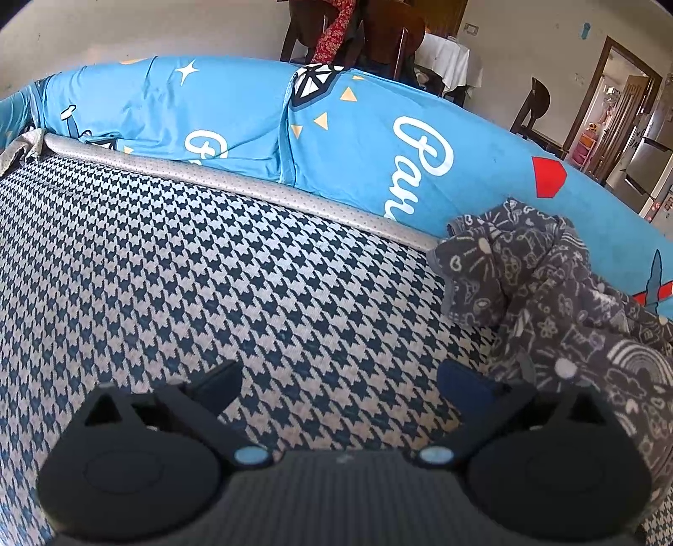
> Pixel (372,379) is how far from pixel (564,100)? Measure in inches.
158.2in
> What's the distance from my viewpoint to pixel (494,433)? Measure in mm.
66mm
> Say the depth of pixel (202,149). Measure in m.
0.380m
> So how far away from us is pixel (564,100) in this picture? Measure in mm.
2419mm
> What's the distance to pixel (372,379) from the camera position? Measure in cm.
24.8cm
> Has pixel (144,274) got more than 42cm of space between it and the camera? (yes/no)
no
